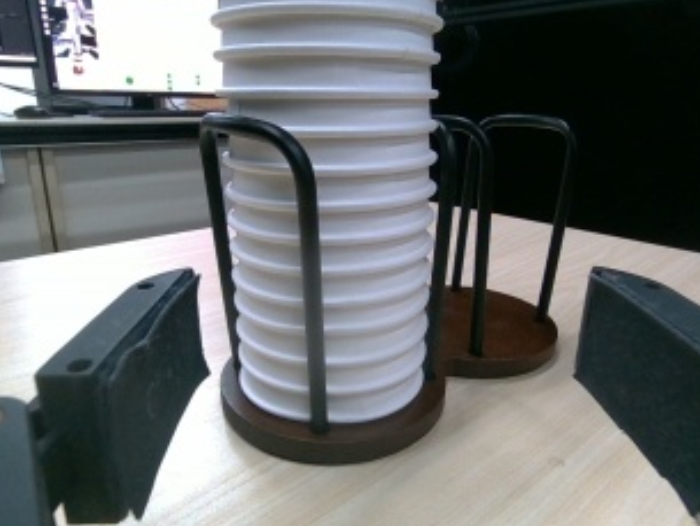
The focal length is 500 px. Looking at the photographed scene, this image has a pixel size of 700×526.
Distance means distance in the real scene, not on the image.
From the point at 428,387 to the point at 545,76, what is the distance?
723 millimetres

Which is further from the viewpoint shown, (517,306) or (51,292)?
(51,292)

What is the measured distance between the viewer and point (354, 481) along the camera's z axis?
0.187 m

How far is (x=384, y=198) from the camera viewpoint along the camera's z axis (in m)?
0.176

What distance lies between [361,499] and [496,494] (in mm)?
50

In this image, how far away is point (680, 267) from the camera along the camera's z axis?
0.440 m

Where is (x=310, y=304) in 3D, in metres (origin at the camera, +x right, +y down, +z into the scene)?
(-0.014, 0.014, 0.173)

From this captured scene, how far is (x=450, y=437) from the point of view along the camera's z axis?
0.698 ft

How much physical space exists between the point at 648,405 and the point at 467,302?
0.246 meters

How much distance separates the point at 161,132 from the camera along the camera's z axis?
4.529 feet

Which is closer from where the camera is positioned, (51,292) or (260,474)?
(260,474)

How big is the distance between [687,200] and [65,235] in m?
1.435

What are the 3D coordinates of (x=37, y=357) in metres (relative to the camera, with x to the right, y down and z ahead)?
(-0.174, 0.052, 0.270)

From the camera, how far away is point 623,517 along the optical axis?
17.3 centimetres

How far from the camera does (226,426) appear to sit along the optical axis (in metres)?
0.217

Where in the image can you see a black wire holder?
(336, 430)

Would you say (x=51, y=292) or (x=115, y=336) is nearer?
(x=115, y=336)

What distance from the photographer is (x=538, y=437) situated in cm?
21.4
